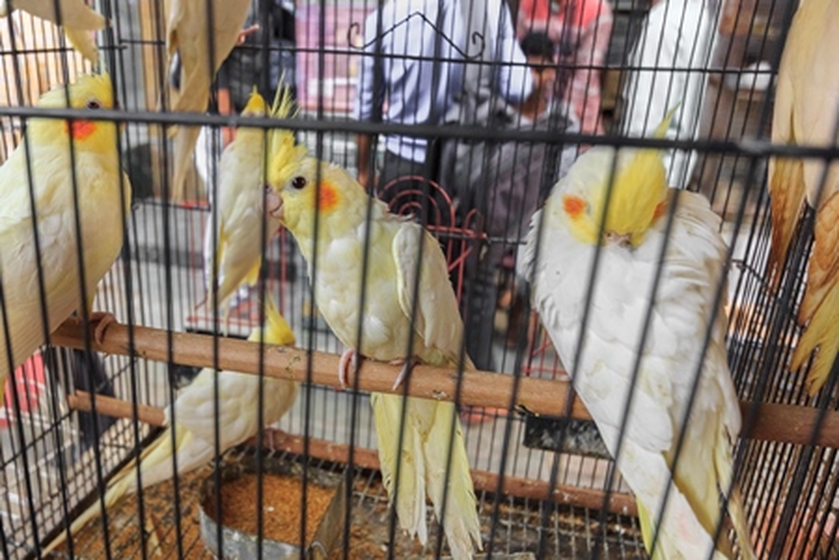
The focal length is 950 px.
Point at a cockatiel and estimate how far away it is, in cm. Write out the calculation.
Location: (204, 422)
Opposite edges: (45, 553), (293, 342)
Apparent size = √((293 − 45)² + (553 − 342)²) = 326 px
Real size ≈ 25.3 cm
Depth = focal length × real size ÷ apparent size = 950 × 25.3 ÷ 326 = 73.7 cm
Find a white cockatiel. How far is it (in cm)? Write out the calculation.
Location: (241, 206)
Opposite edges: (224, 314), (261, 98)
Apparent size = √((261 − 224)² + (314 − 98)²) = 219 px
Real size ≈ 17.8 cm
Depth = focal length × real size ÷ apparent size = 950 × 17.8 ÷ 219 = 77.2 cm
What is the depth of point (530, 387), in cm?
52.2
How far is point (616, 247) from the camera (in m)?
0.506
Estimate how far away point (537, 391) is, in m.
0.522
